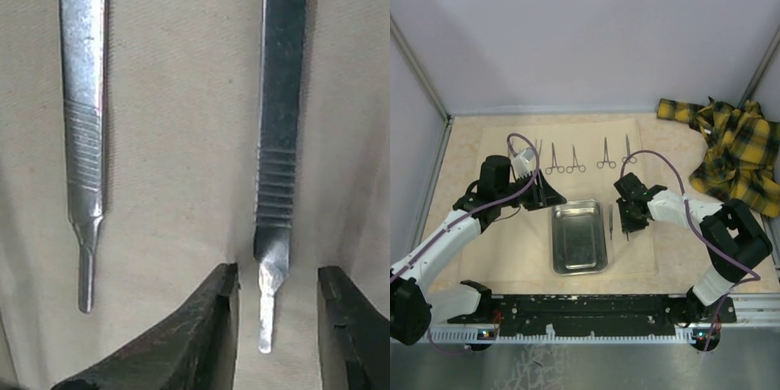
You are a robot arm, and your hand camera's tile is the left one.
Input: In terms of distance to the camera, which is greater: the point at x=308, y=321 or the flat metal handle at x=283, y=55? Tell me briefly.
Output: The point at x=308, y=321 is further.
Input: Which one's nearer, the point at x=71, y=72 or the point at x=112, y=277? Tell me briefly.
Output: Should be the point at x=71, y=72.
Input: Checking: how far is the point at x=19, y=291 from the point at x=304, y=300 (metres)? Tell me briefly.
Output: 0.082 m or so.
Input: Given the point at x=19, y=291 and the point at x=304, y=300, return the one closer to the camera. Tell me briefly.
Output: Pretty sure it's the point at x=304, y=300.
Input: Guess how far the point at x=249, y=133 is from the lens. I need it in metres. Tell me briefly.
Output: The point at x=249, y=133 sits about 0.130 m away.
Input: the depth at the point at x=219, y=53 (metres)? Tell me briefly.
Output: Somewhere near 0.122 m.
